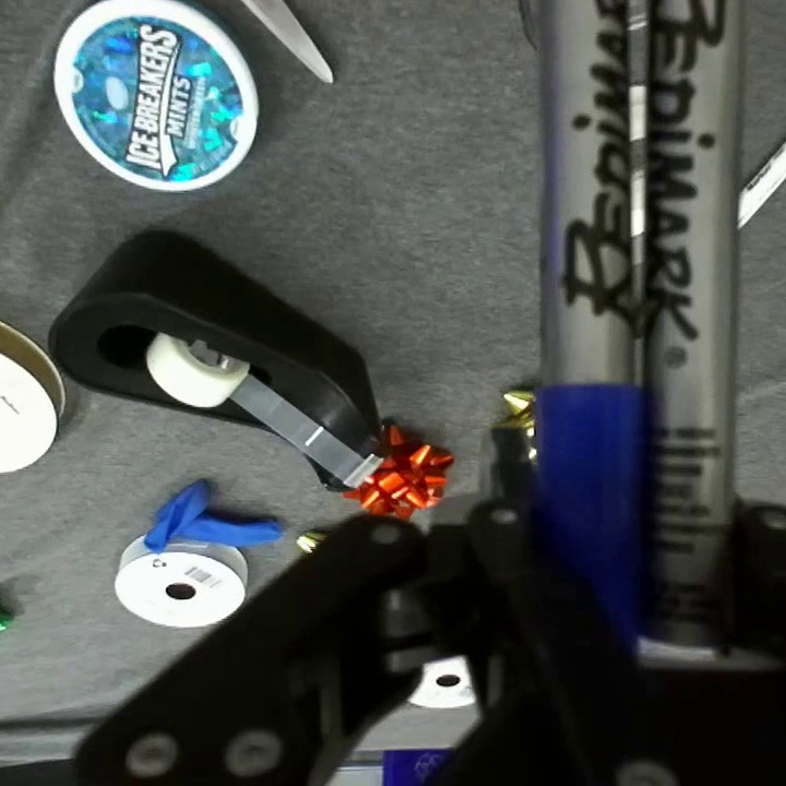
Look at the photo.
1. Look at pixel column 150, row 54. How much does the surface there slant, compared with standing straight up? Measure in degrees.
89 deg
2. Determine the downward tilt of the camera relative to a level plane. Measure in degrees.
49 deg
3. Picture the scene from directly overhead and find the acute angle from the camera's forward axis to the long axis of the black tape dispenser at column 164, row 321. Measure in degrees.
53 deg
